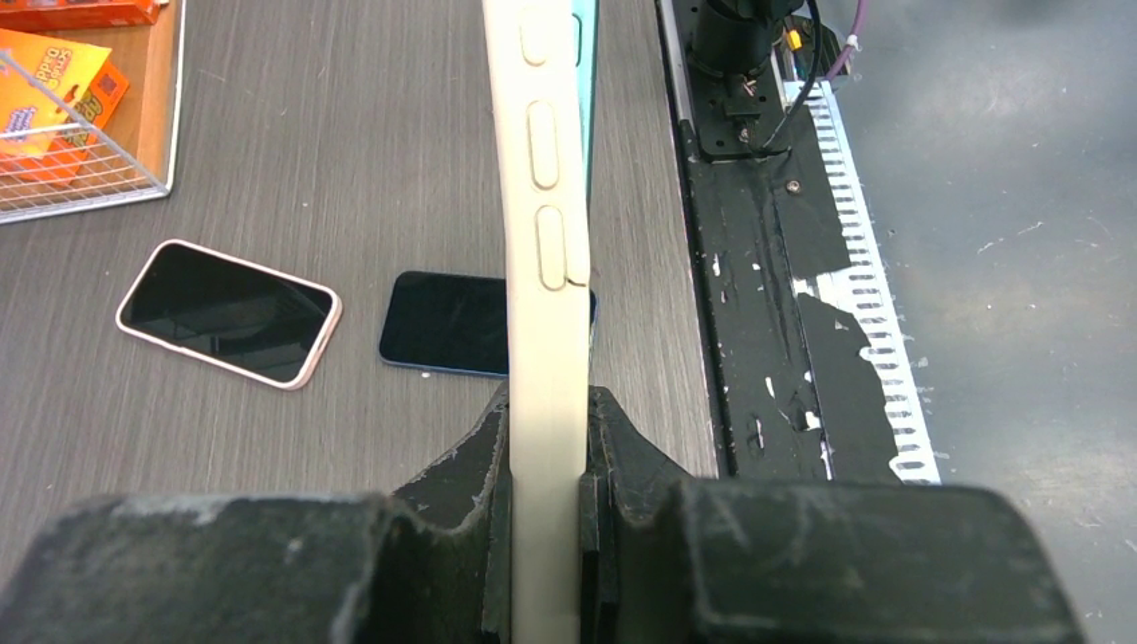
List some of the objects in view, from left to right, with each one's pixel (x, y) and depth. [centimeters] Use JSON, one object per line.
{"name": "white wire basket", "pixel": [82, 167], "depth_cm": 42.5}
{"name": "pink smartphone", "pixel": [270, 326], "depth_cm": 40.5}
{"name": "black smartphone", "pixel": [437, 322], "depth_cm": 40.4}

